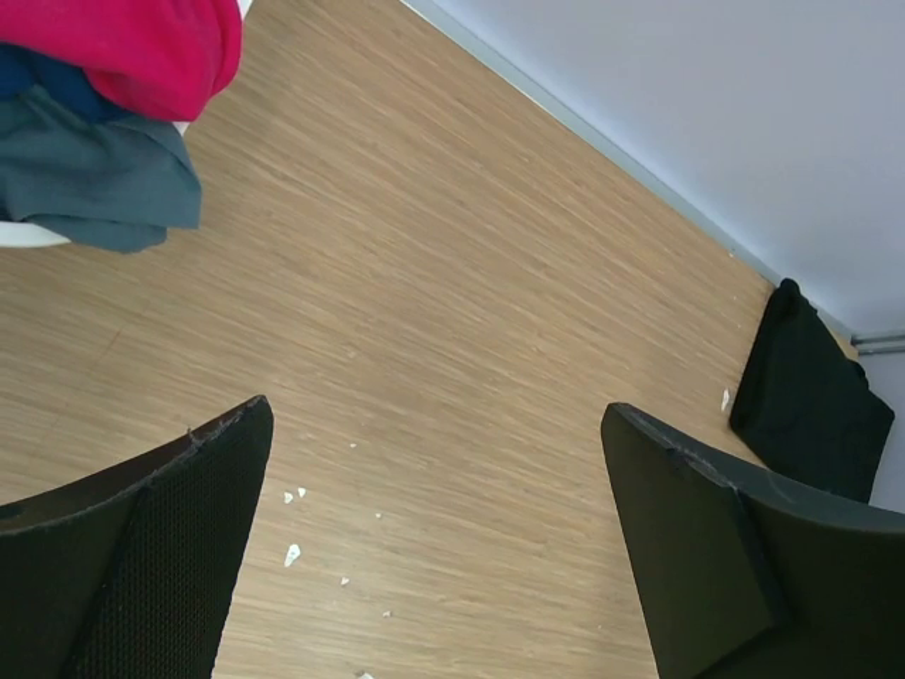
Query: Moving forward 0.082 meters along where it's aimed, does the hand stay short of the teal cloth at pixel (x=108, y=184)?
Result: Yes.
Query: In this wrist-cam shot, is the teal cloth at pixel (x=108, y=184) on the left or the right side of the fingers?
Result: Left.
